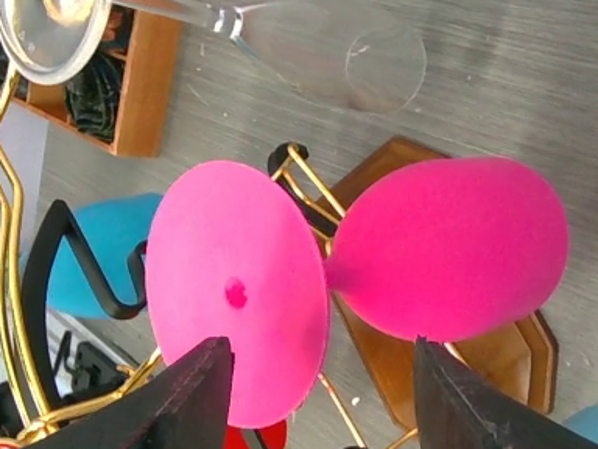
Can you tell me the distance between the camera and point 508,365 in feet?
1.26

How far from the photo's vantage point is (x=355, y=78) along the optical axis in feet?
1.54

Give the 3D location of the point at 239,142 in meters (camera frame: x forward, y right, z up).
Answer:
(0.553, -0.052, 0.071)

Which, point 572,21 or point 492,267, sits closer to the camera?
point 492,267

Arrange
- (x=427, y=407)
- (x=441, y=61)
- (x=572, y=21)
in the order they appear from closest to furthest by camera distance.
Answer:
(x=427, y=407) → (x=572, y=21) → (x=441, y=61)

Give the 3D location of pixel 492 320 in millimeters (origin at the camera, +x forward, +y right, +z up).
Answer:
(243, 79, -39)

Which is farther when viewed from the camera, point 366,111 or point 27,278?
point 366,111

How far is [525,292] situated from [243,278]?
0.13 meters

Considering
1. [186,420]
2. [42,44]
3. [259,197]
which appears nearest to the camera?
[186,420]

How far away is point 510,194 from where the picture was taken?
0.24 metres

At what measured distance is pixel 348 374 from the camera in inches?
19.09

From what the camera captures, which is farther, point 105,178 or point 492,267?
point 105,178

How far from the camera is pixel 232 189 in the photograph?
17.1cm

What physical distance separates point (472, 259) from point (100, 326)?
0.57m

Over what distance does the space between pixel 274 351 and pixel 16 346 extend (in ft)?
0.40

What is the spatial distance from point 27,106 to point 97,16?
0.55 m

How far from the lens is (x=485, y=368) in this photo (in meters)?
0.39

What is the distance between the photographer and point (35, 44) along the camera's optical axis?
215 millimetres

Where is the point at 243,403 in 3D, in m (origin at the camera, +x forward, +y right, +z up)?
(0.170, -0.016, -0.050)

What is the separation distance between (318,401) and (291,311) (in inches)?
14.50

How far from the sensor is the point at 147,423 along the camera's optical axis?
89mm

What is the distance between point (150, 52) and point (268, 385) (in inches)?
18.85

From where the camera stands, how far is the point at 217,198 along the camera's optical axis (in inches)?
6.89
